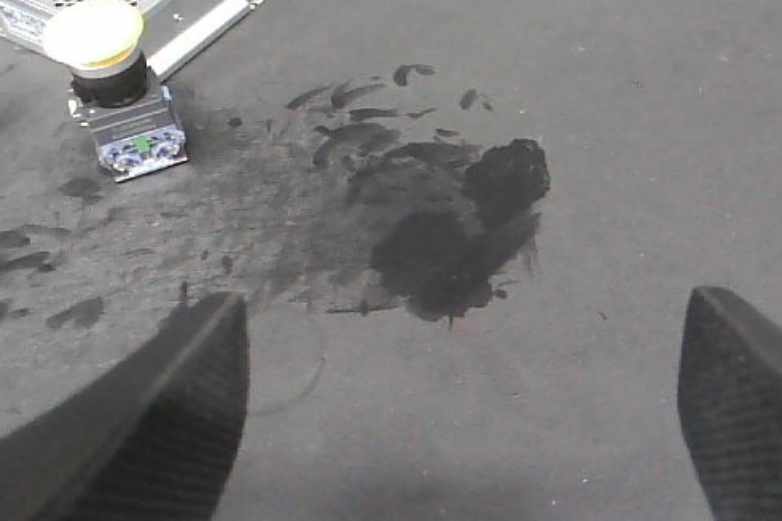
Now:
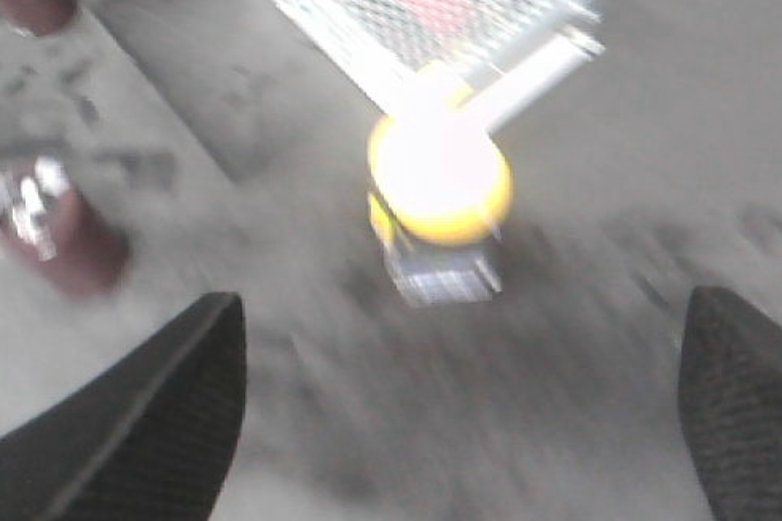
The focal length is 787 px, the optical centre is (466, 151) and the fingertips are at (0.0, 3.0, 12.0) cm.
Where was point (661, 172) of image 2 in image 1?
[328, 62]
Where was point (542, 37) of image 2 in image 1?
out of view
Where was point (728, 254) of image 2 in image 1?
[387, 96]
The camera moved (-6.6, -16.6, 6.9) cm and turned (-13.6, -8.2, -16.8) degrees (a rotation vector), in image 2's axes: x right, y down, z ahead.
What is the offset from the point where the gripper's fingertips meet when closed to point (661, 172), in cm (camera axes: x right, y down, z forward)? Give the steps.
Same point in image 1: (328, 62)
Lens distortion: small
Corrected for the turn = (328, 62) rotated by (13.6, 8.2, 16.8) degrees = (497, -154)
Parallax in y = -154 - 172 = -326 px
Pixels from centre = -154 - 151 = -305 px
Depth = (focal length * move down - pixels from centre * move ahead) / parallax = (787 * (-16.6) - (-305) * 6.9) / (-326) = (-13064.2 - (-2104.5)) / (-326) = -10959.7 / (-326) = 33.6 cm
Right of the camera = (x - centre x) * depth / focal length = (661 - 466) * 33.6 / 787 = 8.3 cm
Down from the camera = (y - centre y) * depth / focal length = (172 - 151) * 33.6 / 787 = 0.9 cm
From the fingertips = (right, down, depth) - fingertips = (8.3, 0.9, 33.6) - (0.0, 3.0, 12.0) = (8.3, -2.1, 21.6) cm
If I closed now, would that point be between the fingertips? no
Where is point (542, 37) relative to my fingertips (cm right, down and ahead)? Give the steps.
Same point in image 1: out of view, so can't triangulate
Depth by eye: about 32.1 cm
Right of the camera = (x - centre x) * depth / focal length = (542 - 466) * 32.1 / 787 = 3.1 cm
Down from the camera = (y - centre y) * depth / focal length = (37 - 151) * 32.1 / 787 = -4.6 cm
From the fingertips = (right, down, depth) - fingertips = (3.1, -4.6, 32.1) - (0.0, 3.0, 12.0) = (3.1, -7.6, 20.1) cm
If I closed now, would that point be between the fingertips? no
